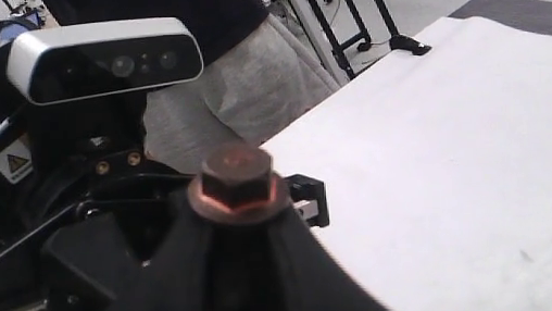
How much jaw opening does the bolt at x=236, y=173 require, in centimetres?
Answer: 1.4 centimetres
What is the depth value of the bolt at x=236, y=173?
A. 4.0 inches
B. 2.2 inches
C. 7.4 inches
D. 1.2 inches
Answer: A. 4.0 inches
